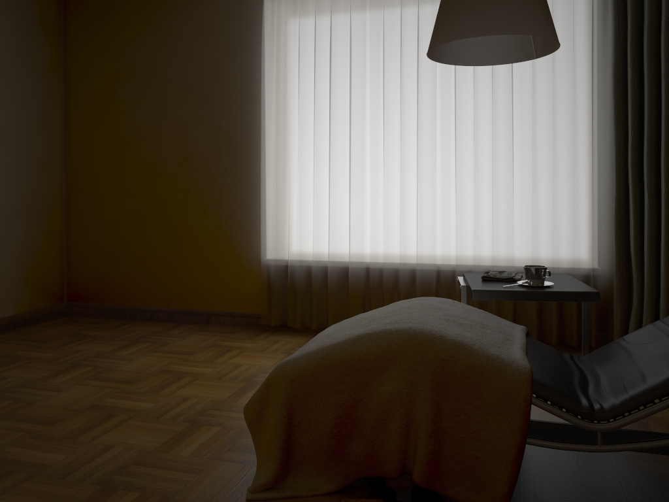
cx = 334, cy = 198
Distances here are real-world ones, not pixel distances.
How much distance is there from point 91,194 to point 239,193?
48.5 inches

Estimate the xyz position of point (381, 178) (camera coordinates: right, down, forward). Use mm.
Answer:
(294, -132, 3629)

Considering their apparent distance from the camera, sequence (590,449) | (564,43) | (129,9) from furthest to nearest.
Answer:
(129,9)
(564,43)
(590,449)

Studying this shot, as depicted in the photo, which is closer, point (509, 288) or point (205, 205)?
point (509, 288)

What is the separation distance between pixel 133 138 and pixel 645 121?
10.9 feet

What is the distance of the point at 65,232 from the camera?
4.44m

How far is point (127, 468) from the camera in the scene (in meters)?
1.94

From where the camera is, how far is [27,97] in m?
4.11

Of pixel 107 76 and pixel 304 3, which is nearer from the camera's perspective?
pixel 304 3

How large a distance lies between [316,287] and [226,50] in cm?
176

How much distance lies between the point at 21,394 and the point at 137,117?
7.12ft

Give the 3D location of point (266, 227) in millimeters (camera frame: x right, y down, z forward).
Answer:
(-456, 188, 3856)

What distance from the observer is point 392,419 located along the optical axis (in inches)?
66.5

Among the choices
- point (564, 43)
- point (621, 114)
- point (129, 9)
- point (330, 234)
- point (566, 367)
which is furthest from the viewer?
point (129, 9)

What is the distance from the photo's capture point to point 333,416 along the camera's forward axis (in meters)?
1.77

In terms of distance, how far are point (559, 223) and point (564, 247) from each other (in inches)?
5.6

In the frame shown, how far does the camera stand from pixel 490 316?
2148mm

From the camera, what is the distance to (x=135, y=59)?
4.24 m

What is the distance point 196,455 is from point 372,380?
755 millimetres

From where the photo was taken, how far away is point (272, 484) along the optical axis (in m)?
1.76

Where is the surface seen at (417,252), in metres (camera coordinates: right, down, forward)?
(0.51, 0.33, 3.52)

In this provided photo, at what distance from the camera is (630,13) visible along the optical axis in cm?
301

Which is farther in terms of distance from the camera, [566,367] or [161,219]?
[161,219]
